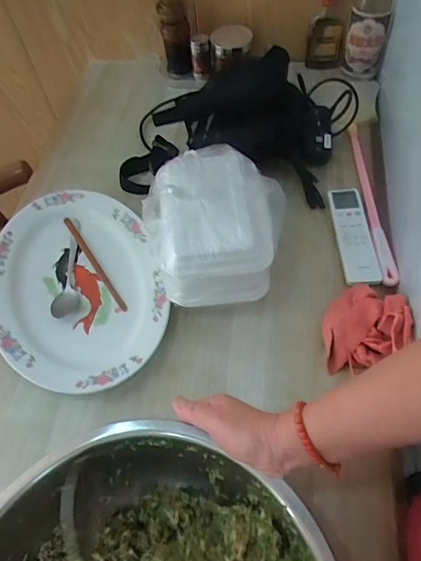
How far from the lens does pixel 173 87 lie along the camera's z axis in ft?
2.96

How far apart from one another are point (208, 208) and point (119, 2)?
568 millimetres

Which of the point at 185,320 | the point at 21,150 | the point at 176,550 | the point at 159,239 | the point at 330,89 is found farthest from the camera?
the point at 21,150

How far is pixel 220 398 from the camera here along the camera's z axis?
1.428 ft

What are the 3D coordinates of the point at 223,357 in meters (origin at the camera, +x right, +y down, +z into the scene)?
(0.018, 0.103, 0.587)

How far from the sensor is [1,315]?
1.976 ft

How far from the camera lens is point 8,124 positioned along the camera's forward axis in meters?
1.18

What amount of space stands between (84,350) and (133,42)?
66.6cm

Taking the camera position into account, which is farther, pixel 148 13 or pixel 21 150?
pixel 21 150

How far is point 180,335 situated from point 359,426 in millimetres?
283

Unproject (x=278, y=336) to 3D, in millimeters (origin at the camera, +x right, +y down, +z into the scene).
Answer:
(95, 79, 609)

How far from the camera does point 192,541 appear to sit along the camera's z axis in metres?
0.42

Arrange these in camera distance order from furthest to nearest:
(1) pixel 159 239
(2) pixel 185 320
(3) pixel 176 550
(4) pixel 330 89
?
(4) pixel 330 89 > (2) pixel 185 320 > (1) pixel 159 239 > (3) pixel 176 550

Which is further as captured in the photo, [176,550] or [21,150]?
[21,150]

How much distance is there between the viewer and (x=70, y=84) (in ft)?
3.38

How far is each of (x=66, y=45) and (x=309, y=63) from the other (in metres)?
0.53

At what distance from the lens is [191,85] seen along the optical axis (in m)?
0.88

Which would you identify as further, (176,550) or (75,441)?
(75,441)

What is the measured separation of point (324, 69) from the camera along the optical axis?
38.07 inches

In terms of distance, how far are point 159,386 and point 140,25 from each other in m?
0.71

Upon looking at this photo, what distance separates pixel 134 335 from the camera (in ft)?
1.90

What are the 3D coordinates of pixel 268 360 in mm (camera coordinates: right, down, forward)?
(80, 110, 595)

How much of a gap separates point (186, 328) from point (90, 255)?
200mm
